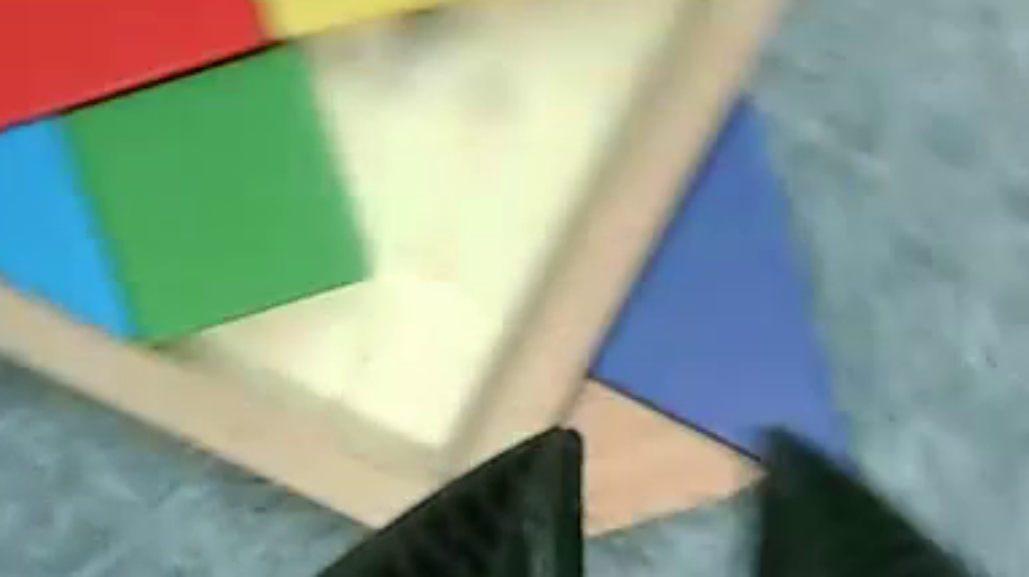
Question: To drag the green square away from the centre of the photo, which way should it be pulled, left or right?
Answer: Left

Question: Relative to the green square, is steering to the right a move away from or toward it?
Answer: Away from

